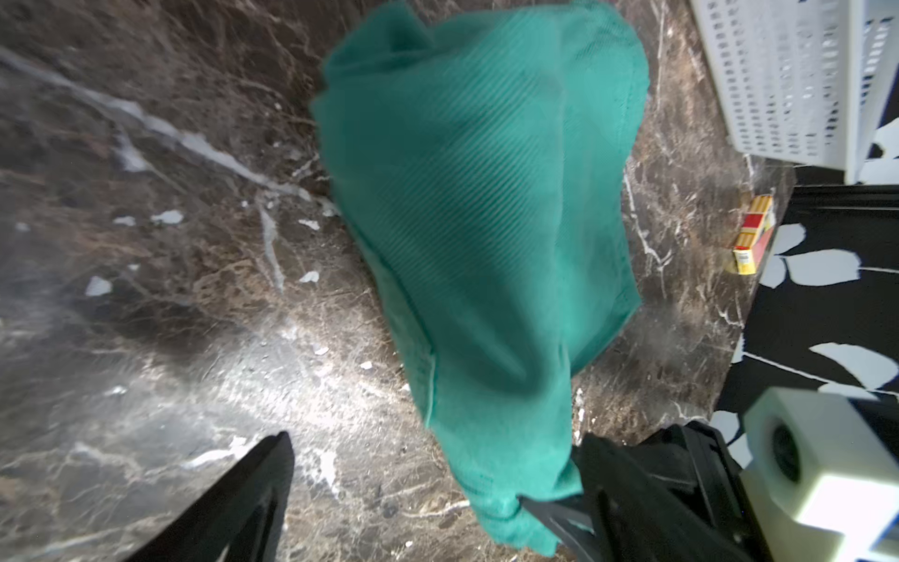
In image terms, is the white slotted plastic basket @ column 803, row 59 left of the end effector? nope
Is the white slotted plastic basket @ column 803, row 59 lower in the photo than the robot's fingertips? Nope.
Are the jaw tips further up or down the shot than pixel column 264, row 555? In the shot, the jaw tips appear further up.
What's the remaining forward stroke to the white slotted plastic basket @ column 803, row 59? 231 mm from the fingertips.
